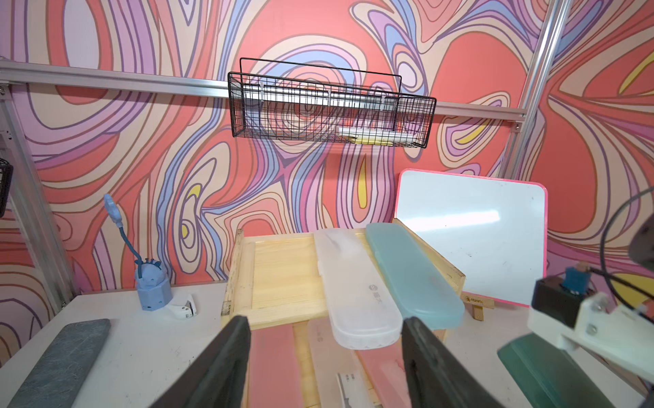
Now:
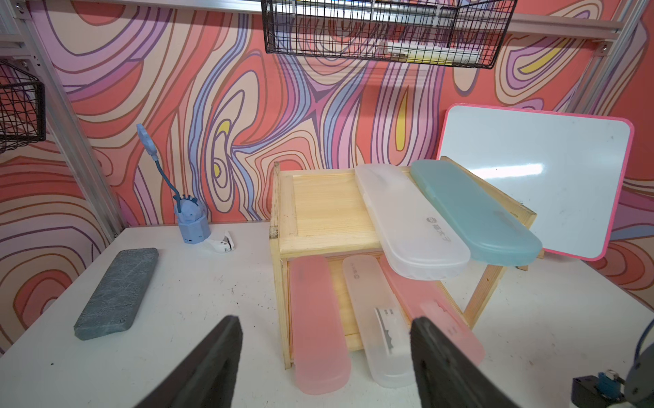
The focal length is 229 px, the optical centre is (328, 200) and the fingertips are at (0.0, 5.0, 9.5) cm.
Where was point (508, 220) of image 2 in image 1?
[440, 284]
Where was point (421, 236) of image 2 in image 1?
[362, 306]
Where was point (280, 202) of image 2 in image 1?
[238, 273]
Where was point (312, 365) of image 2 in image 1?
out of view
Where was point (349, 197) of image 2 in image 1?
[306, 263]
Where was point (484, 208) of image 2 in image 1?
[421, 272]
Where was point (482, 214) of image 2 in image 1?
[419, 278]
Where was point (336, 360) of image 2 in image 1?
out of view
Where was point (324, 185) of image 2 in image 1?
[284, 250]
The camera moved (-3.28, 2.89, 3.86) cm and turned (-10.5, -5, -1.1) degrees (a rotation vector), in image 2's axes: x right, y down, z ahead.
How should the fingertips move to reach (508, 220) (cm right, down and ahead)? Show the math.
Same point in image 1: (440, 284)
Lens distortion: small
Corrected for the turn = (440, 284) rotated by (10.5, 5, 1.1) degrees = (458, 244)
Shift in x = 458 - 508 = -50 px
Pixels from centre = 458 - 328 = 130 px
Depth = (focal length · move right - pixels from centre · move ahead) / shift = (229 · (-3.28) - 130 · 3.86) / (-50) = (-751.12 - 501.8) / (-50) = -1252.92 / (-50) = 25.1 cm
Right of the camera ≈ 19.8 cm
Down from the camera ≈ 2.0 cm
From the fingertips = (right, down, depth) - fingertips = (19.8, 2.0, 25.1) - (0.0, 5.0, 9.5) = (19.8, -3.0, 15.6) cm
Would closing now pinch that exact spot? no
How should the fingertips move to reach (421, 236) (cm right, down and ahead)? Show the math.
Same point in image 1: (362, 306)
Lens distortion: small
Corrected for the turn = (362, 306) rotated by (10.5, 5, 1.1) degrees = (378, 261)
Shift in x = 378 - 421 = -43 px
Pixels from centre = 378 - 328 = 50 px
Depth = (focal length · move right - pixels from centre · move ahead) / shift = (229 · (-3.28) - 50 · 3.86) / (-43) = (-751.12 - 193) / (-43) = -944.12 / (-43) = 22.0 cm
Right of the camera ≈ 8.9 cm
Down from the camera ≈ 3.3 cm
From the fingertips = (right, down, depth) - fingertips = (8.9, 3.3, 22.0) - (0.0, 5.0, 9.5) = (8.9, -1.7, 12.5) cm
Would closing now pinch that exact spot? no
